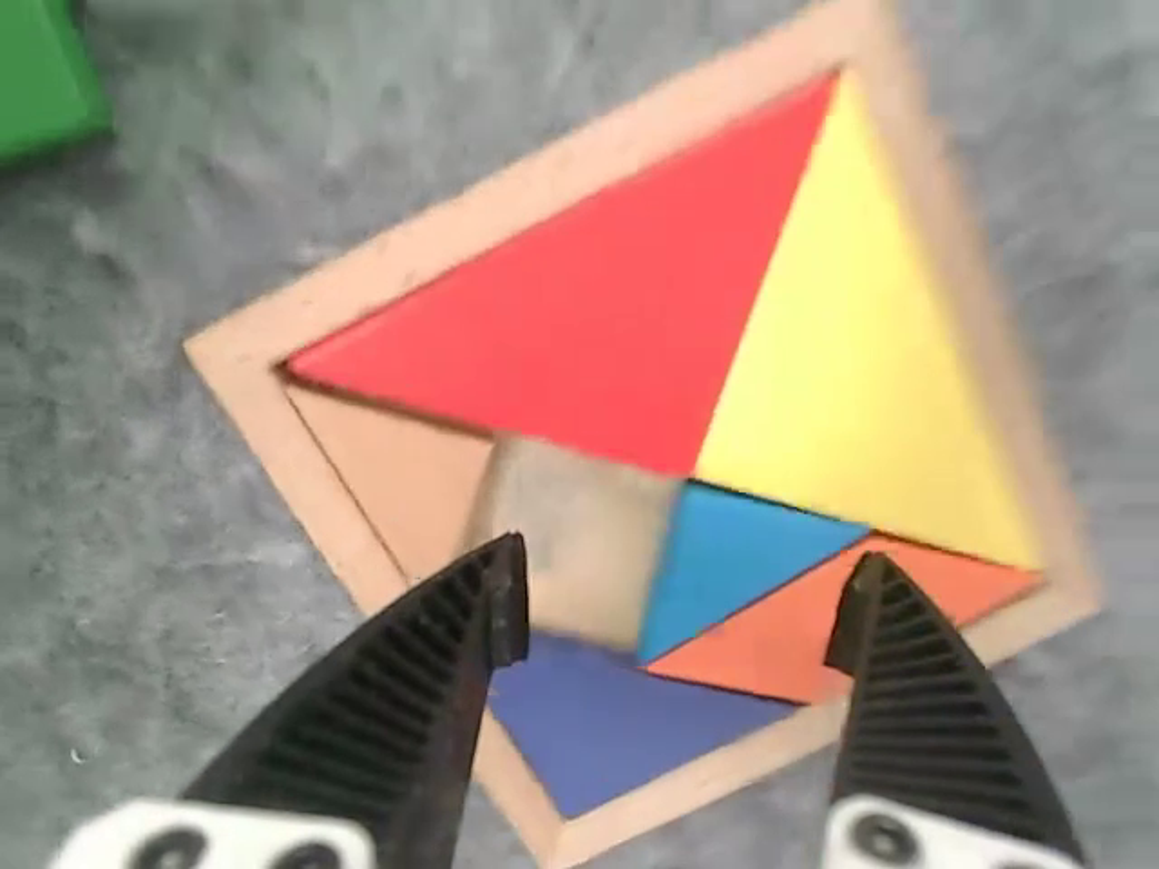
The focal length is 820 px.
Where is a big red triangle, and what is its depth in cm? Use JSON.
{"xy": [585, 335], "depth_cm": 13.9}
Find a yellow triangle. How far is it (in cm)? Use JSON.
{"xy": [852, 417], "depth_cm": 14.5}
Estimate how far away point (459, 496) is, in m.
0.149
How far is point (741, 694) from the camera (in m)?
0.158
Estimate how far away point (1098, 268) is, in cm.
15.3
